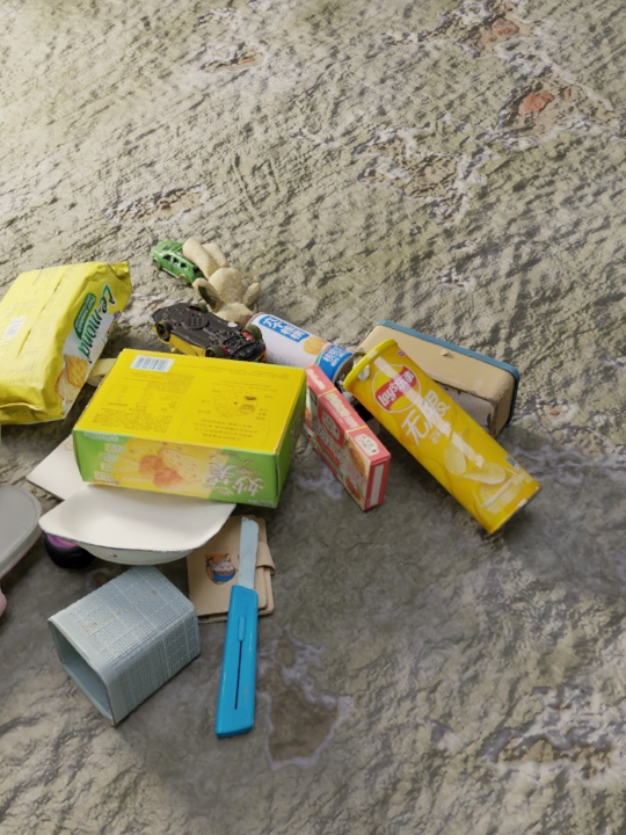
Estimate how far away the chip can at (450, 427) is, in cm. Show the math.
Edge pixels: (363, 356), (518, 510)
Physical size across the view ≈ 21.8 cm
Apparent size = √((518 − 363)² + (510 − 356)²) = 218 px
Focal length ≈ 1060 px
Distance = focal length × physical size ÷ apparent size = 1060 × 21.8 ÷ 218 = 106.0 cm
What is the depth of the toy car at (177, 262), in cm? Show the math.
Edge pixels: (161, 241), (191, 285)
Physical size across the view ≈ 6.9 cm
Apparent size = √((191 − 161)² + (285 − 241)²) = 53 px
Distance = focal length × physical size ÷ apparent size = 1060 × 6.9 ÷ 53 = 138.0 cm
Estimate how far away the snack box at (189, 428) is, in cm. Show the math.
Edge pixels: (81, 412), (297, 440)
Physical size across the view ≈ 22.3 cm
Apparent size = √((297 − 81)² + (440 − 412)²) = 218 px
Distance = focal length × physical size ÷ apparent size = 1060 × 22.3 ÷ 218 = 108.4 cm
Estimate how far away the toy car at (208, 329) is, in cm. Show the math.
Edge pixels: (151, 321), (263, 340)
Physical size across the view ≈ 12.9 cm
Apparent size = √((263 − 151)² + (340 − 321)²) = 114 px
Distance = focal length × physical size ÷ apparent size = 1060 × 12.9 ÷ 114 = 119.9 cm
